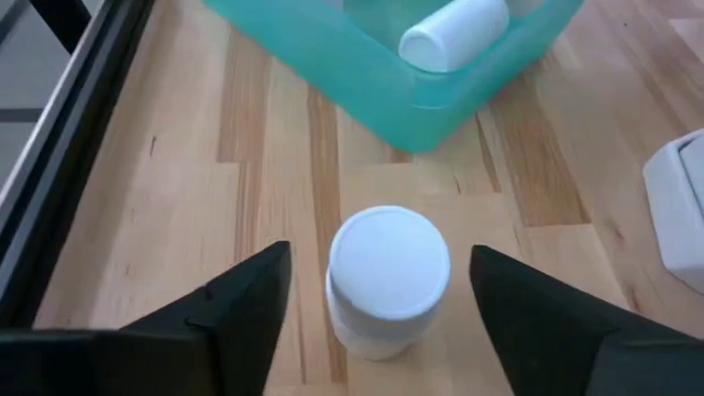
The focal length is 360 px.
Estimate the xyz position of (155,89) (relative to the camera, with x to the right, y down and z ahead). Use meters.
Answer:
(-0.133, -0.075, 0.237)

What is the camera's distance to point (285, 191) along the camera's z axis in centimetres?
19.8

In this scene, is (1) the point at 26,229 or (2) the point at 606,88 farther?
(2) the point at 606,88

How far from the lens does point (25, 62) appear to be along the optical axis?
157.3 cm

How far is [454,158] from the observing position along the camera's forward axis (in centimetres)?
21.1

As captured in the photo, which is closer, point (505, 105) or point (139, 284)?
point (139, 284)

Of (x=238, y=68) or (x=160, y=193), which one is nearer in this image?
(x=160, y=193)

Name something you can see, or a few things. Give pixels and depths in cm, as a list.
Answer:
- basket [331,55]: 19.2 cm

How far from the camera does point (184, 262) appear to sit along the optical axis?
17.6 centimetres

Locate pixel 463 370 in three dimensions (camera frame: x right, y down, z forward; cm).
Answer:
(4.7, 7.3, 15.3)

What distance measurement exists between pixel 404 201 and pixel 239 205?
9.0 centimetres

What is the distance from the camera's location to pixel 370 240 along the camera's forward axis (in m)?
0.105

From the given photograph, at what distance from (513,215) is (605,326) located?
13.9 cm

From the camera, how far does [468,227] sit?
7.41 inches

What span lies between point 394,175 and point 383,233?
102 millimetres

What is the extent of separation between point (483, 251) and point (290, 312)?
3.93 inches

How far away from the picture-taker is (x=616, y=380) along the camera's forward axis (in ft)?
0.180

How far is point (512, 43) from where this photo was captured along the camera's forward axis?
0.188 meters
